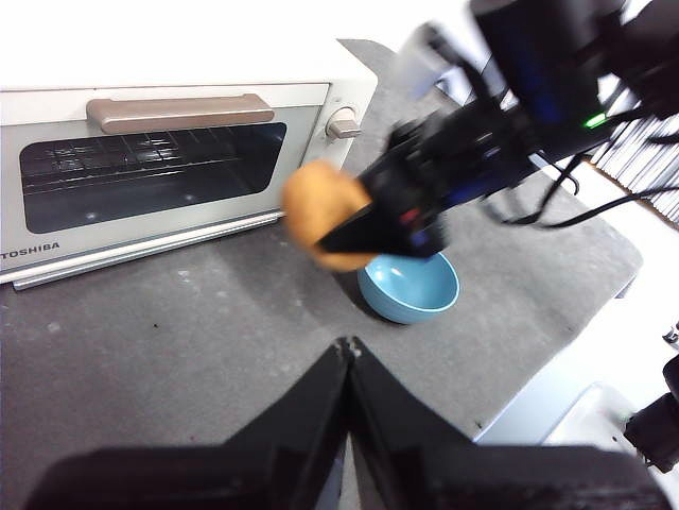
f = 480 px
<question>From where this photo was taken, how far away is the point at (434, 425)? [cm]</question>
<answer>~8.4 centimetres.</answer>
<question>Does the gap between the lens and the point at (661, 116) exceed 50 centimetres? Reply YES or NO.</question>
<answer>NO.</answer>
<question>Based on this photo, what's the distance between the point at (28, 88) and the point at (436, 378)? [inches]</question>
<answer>~17.1 inches.</answer>
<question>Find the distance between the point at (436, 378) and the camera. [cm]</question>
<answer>~51.8 centimetres.</answer>
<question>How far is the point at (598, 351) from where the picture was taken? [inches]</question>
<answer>~27.0 inches.</answer>
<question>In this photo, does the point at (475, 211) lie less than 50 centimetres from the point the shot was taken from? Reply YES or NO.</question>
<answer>NO.</answer>
